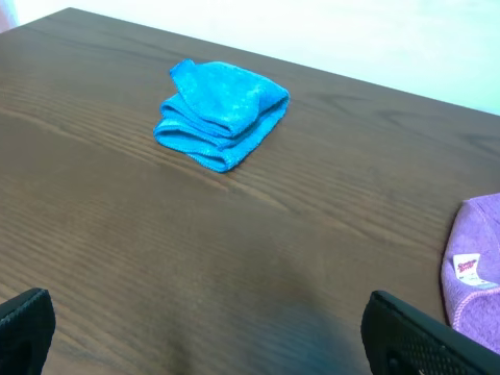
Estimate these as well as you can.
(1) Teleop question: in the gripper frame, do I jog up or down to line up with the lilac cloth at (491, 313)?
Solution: Down
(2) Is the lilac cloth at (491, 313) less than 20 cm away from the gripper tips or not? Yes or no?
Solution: No
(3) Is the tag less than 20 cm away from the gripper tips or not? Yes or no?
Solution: No
